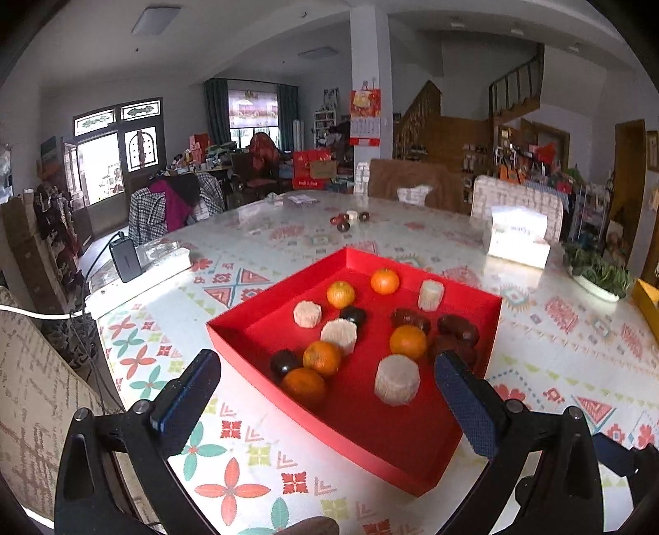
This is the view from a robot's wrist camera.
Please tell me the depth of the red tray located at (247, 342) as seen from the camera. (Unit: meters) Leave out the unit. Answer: 0.248
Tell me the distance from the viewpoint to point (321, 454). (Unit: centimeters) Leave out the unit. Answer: 14.9
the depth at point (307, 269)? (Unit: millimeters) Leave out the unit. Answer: 320
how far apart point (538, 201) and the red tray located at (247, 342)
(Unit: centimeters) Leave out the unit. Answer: 105.5
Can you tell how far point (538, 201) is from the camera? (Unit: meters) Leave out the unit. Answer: 0.690
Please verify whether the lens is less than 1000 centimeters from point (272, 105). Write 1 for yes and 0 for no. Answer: 1
